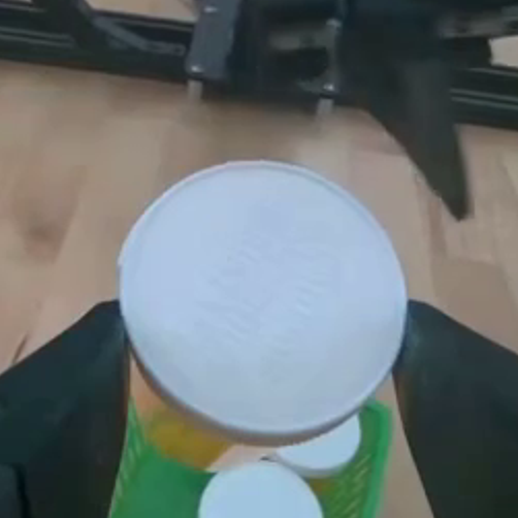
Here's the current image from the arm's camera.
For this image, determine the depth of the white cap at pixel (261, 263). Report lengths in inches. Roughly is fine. Around 4 inches.
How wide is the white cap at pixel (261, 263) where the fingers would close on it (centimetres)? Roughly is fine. Best guess: 4 centimetres.
